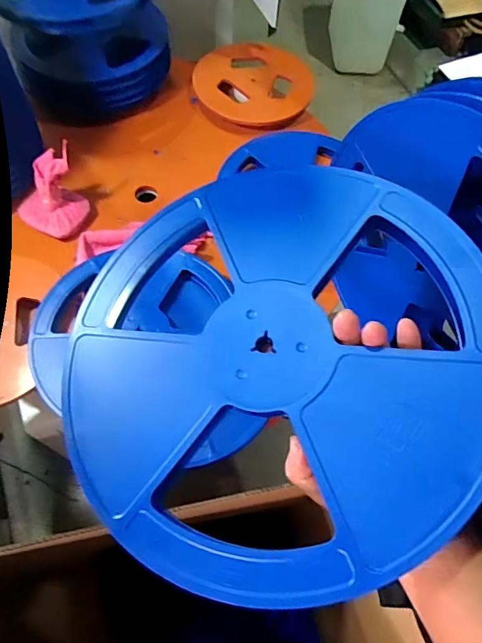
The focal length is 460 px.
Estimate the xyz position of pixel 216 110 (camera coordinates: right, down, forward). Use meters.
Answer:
(-0.051, -0.447, 0.963)

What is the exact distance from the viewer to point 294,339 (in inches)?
13.09

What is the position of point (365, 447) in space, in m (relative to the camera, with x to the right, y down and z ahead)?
(0.079, 0.080, 0.290)

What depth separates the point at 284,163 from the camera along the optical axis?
893 mm

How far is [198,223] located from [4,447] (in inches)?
37.88

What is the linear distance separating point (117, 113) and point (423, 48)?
137.2 centimetres

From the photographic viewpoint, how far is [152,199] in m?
0.904

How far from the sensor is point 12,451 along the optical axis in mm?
1106

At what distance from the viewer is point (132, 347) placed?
1.202 feet

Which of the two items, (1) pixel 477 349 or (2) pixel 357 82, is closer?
(1) pixel 477 349

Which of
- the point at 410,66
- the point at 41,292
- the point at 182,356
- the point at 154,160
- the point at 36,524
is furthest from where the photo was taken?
the point at 410,66

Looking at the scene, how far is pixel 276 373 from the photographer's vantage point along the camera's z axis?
325mm

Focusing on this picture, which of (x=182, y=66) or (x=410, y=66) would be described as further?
(x=410, y=66)

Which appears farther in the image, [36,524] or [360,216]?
[36,524]

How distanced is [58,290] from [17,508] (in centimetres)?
62.0

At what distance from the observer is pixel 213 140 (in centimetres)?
97.3

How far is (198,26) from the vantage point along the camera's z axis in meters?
1.261

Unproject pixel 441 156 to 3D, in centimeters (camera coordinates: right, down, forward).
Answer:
(17.5, -14.4, 39.6)

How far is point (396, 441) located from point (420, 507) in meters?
0.040

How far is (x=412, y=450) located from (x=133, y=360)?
215mm

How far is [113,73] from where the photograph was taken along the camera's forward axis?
918 mm

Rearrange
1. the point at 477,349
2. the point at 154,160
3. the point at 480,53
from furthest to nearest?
1. the point at 480,53
2. the point at 154,160
3. the point at 477,349

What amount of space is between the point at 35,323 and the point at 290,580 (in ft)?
1.864
